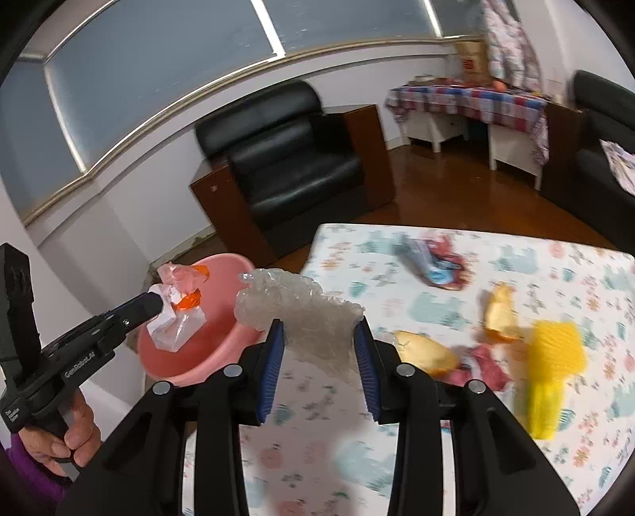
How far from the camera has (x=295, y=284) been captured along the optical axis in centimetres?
13.8

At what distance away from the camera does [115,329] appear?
119mm

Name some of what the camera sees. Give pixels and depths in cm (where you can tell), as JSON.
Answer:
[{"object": "floral table", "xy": [516, 254], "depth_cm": 22.6}, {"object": "yellow net", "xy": [554, 365]}]

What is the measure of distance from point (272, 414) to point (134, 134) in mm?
1760

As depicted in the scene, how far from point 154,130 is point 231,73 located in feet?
2.050

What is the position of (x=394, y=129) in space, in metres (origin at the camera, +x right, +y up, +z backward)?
(0.655, 1.143, -1.826)

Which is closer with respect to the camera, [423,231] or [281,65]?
[423,231]

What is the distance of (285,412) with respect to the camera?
202mm

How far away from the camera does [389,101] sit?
1.647 m

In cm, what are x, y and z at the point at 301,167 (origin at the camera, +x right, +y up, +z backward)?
(-8.7, 46.6, -114.6)

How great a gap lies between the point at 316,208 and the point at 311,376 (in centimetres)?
96.3

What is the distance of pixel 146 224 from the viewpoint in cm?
148.8

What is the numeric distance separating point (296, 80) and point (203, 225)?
4.100 ft

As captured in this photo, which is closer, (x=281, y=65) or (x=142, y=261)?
(x=281, y=65)

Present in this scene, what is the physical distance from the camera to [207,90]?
45.05 inches

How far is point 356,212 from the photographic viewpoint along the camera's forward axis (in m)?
1.219

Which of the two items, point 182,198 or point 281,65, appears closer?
point 281,65

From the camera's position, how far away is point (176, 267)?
18.3cm
